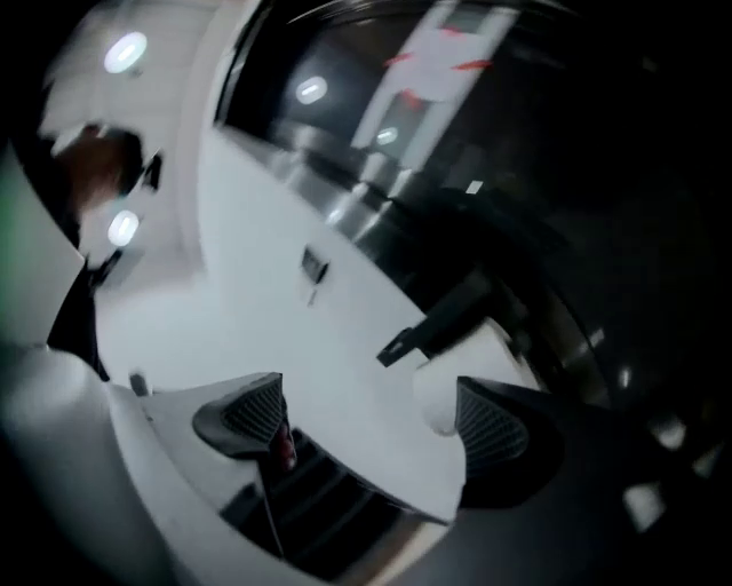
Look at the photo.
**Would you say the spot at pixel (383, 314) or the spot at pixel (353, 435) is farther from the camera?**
The spot at pixel (353, 435).

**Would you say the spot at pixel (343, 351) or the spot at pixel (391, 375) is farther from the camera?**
The spot at pixel (343, 351).

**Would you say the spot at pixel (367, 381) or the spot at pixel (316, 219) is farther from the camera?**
The spot at pixel (367, 381).

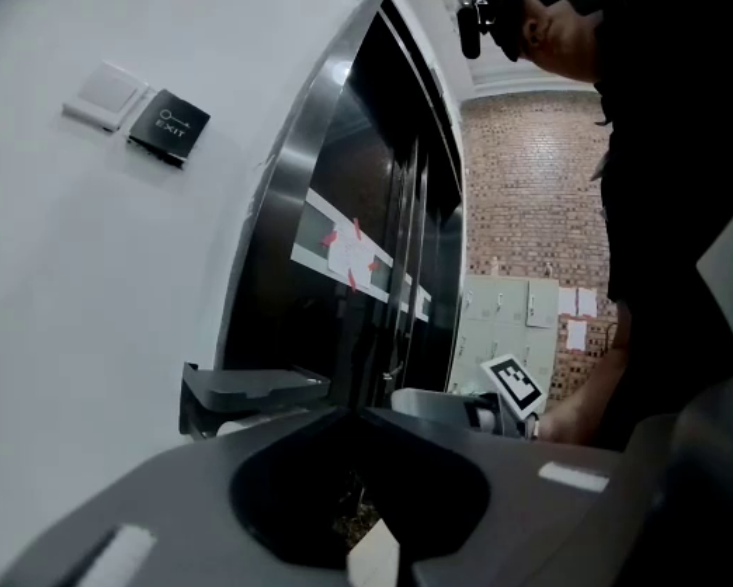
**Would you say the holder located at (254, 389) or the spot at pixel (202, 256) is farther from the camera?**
The spot at pixel (202, 256).

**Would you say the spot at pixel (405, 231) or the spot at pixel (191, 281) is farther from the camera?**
The spot at pixel (405, 231).

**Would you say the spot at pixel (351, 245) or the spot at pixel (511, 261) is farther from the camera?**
The spot at pixel (511, 261).

